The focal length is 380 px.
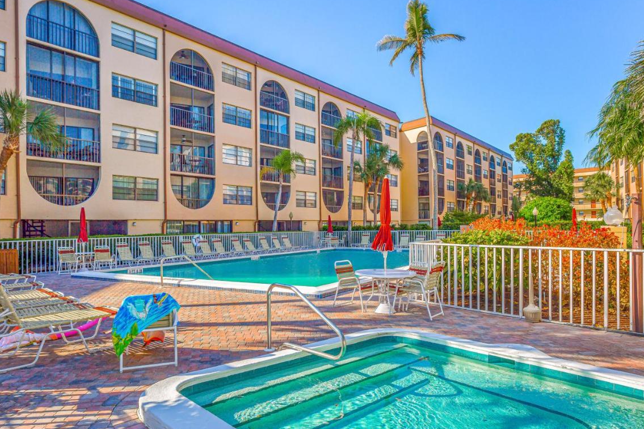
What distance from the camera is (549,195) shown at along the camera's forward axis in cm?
3689

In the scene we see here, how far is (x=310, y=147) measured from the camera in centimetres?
3035

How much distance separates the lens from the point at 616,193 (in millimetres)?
41217

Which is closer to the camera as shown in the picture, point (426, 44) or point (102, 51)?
point (102, 51)

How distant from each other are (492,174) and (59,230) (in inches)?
2177

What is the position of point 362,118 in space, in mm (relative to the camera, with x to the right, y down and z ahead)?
(2954, -7033, 28030)

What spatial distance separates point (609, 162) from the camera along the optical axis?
50.0 ft

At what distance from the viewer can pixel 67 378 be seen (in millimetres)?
3925

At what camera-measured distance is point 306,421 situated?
11.3ft

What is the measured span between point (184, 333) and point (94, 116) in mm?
17290

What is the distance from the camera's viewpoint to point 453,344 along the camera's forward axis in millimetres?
5061

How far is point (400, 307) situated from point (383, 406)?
396cm

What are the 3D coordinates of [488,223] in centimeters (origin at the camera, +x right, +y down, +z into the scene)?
(398, 21, 915)

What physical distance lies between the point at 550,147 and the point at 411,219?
1504 cm

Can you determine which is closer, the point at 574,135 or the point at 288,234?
the point at 288,234

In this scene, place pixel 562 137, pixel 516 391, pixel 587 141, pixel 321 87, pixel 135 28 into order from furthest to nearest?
pixel 562 137
pixel 321 87
pixel 135 28
pixel 587 141
pixel 516 391

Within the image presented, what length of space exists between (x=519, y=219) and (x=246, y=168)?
18371 mm

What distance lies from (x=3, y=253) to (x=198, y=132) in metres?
12.3

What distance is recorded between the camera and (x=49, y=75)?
17.3 meters

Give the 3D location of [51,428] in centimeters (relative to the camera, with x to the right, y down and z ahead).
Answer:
(-209, 165, 291)

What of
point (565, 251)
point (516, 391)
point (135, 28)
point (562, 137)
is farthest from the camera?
point (562, 137)

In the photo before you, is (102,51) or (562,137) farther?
(562,137)

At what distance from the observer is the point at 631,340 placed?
5246 mm
